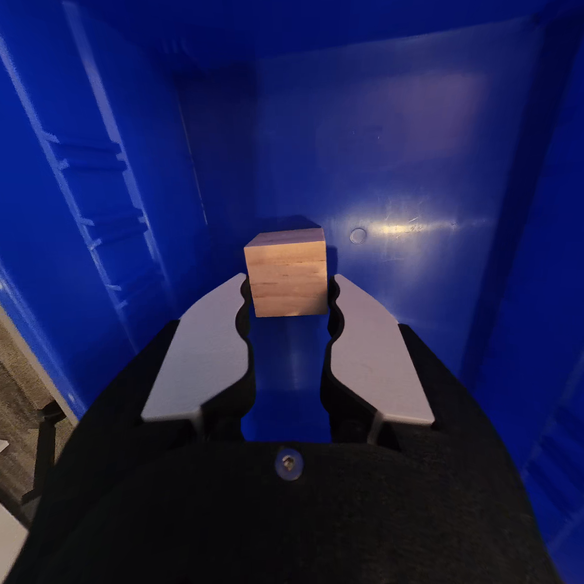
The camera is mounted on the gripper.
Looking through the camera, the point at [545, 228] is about 13 centimetres away.
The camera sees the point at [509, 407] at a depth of 16 centimetres.
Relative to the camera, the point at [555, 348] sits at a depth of 13 centimetres.
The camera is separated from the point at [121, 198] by 9 centimetres.
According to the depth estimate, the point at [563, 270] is 12 centimetres from the camera.
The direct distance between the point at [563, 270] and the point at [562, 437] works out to 9 centimetres.
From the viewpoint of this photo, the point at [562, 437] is 13 centimetres away.
